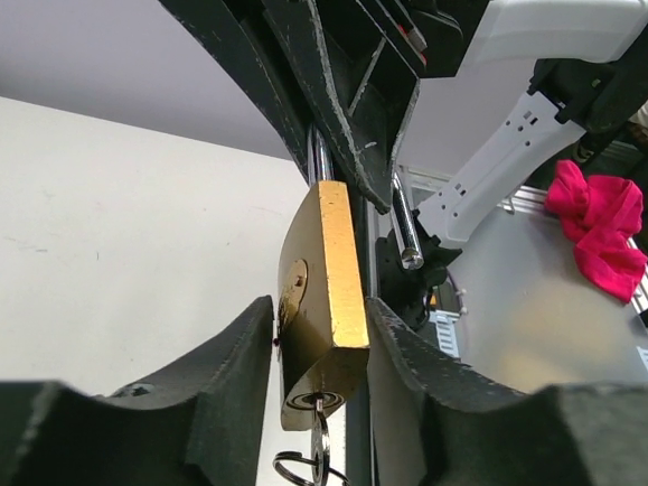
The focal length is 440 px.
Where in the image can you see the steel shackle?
(407, 224)

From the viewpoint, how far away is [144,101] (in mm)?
780

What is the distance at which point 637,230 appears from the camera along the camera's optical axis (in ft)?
2.767

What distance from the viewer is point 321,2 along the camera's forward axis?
6.72 inches

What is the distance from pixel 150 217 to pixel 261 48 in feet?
1.744

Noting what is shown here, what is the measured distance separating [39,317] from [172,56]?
17.97 inches

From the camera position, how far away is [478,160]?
49.9cm

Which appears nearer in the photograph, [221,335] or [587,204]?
[221,335]

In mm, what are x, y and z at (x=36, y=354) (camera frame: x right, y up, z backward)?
(-319, -123, -478)

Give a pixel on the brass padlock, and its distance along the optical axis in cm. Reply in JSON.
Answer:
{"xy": [337, 268], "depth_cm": 10.8}

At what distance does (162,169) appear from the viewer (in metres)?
0.710

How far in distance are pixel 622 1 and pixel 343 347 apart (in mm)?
390

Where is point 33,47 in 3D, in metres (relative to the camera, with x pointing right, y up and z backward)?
(-0.475, 0.319, -0.717)

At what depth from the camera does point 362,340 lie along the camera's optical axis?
0.323 ft

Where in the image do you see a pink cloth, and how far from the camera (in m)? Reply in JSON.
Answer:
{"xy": [599, 226], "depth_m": 0.811}

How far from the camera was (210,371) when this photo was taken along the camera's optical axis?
0.084 m

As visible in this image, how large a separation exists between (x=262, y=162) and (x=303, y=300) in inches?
27.31

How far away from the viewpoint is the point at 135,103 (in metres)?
0.784

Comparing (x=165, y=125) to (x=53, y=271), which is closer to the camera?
(x=53, y=271)

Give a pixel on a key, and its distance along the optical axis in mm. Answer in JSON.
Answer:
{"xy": [319, 427], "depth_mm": 122}

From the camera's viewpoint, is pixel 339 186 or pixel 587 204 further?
pixel 587 204
